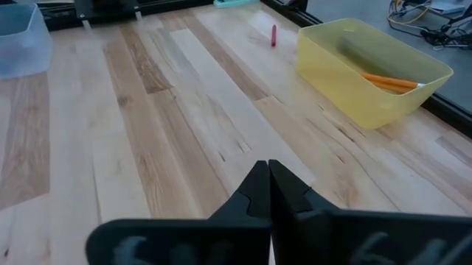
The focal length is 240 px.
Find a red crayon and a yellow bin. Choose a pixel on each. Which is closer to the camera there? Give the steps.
Red crayon: at (274, 26), depth ≈ 52.0 cm
Yellow bin: at (346, 48), depth ≈ 43.8 cm
Compare the depths: 43.8 < 52.0
Answer: yellow bin
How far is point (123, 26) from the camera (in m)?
0.51
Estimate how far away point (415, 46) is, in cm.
219.7
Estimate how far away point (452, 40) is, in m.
2.19
